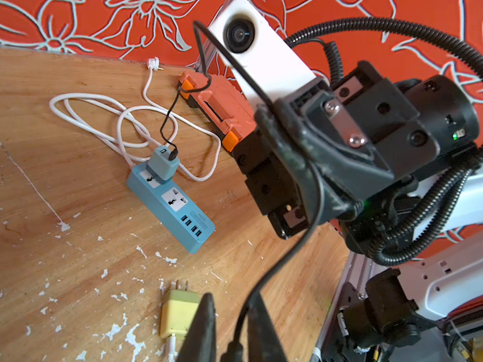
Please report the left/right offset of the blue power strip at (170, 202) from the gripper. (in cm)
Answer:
It comes to 9.2 cm to the left.
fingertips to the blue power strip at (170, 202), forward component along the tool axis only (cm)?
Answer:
The blue power strip at (170, 202): 25.8 cm.
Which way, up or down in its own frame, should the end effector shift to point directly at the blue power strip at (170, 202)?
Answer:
It's down in the gripper's frame.
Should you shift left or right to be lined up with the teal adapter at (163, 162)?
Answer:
Left, no doubt.
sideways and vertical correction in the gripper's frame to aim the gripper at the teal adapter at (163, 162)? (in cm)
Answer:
Go 10.0 cm to the left and 8.0 cm down.
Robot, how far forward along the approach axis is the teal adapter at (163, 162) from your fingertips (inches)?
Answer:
10.8 in more.
